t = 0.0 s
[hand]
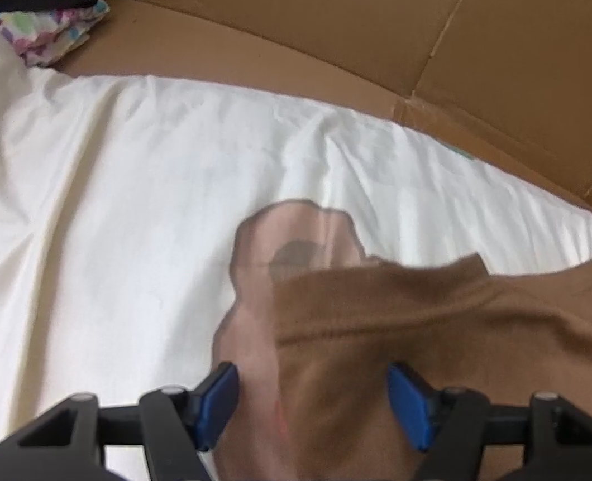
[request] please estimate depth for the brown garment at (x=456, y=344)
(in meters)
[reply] 0.162
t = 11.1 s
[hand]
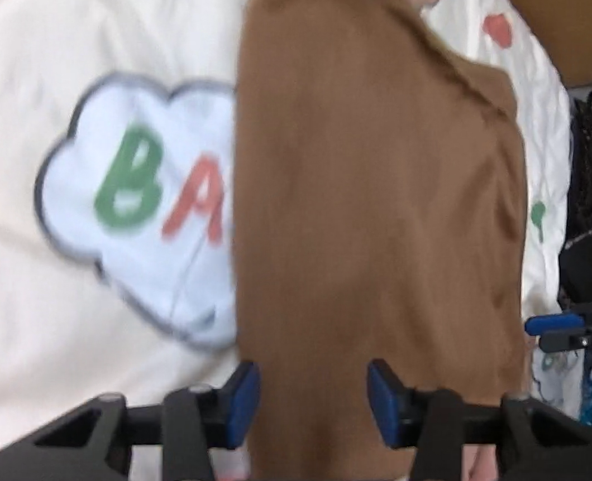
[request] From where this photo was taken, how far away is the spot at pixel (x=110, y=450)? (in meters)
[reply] 0.067
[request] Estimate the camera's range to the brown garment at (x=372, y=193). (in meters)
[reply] 0.220
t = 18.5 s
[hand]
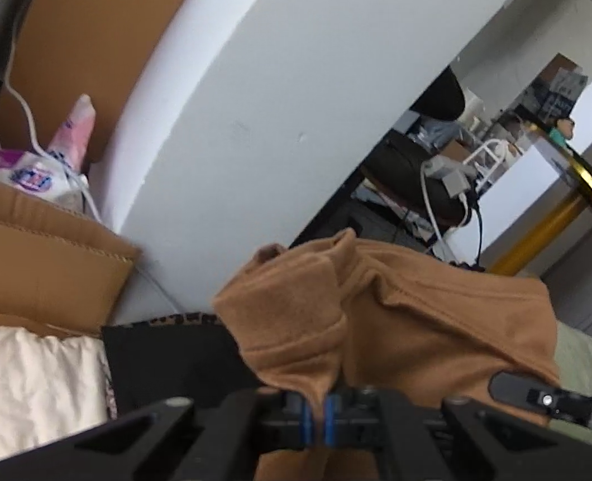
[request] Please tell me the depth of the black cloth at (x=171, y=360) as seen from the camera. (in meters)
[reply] 0.484
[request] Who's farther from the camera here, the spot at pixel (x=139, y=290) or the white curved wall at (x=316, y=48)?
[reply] spot at pixel (x=139, y=290)
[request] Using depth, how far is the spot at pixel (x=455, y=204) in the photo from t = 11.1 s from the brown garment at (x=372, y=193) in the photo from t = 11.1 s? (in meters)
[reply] 0.088
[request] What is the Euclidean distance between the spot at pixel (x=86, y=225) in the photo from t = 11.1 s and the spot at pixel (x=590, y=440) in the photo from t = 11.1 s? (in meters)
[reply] 0.182
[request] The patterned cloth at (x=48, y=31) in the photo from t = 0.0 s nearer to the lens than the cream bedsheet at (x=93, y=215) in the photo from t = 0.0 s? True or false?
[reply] False.
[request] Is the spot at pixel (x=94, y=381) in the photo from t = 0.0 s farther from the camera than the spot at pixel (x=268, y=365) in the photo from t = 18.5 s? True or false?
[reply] True.
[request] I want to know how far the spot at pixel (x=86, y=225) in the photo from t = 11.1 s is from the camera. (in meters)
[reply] 0.158
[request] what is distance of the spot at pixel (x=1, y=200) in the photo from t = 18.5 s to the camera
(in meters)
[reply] 0.399
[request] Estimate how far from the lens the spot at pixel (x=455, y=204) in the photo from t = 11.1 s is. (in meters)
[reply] 0.274
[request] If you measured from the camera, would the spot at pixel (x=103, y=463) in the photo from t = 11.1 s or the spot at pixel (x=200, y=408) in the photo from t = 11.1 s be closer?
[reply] spot at pixel (x=103, y=463) in the photo from t = 11.1 s
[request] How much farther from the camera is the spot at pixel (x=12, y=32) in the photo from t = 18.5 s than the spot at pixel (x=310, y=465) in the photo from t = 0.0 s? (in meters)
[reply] 0.378
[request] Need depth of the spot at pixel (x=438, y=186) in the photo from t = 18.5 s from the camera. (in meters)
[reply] 0.781
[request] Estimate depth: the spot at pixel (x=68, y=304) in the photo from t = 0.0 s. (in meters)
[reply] 0.161
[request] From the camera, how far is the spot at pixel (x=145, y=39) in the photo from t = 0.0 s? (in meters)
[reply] 0.321
